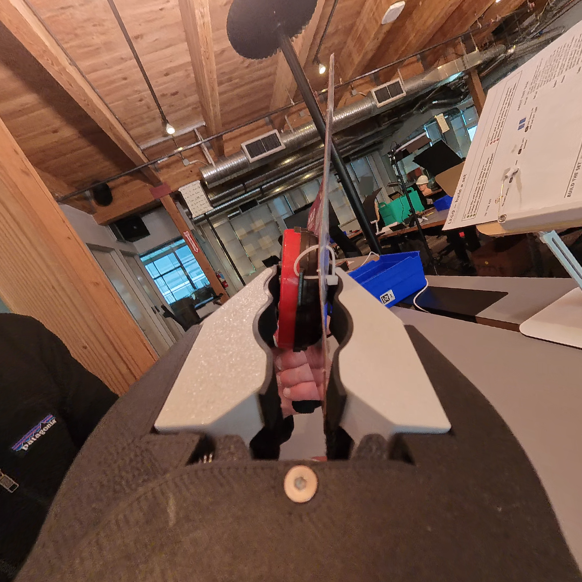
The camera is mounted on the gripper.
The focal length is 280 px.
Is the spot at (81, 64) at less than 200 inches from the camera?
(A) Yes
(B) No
A
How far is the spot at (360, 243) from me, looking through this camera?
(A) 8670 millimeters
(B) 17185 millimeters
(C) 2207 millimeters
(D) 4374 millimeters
D
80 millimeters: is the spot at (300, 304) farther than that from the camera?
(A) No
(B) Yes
B
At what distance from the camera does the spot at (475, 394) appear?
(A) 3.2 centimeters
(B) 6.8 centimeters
B
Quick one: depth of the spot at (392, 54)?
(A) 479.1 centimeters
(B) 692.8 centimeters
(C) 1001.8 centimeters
A
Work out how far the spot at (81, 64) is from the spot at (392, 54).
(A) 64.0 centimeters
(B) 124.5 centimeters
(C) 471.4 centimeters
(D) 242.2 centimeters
C
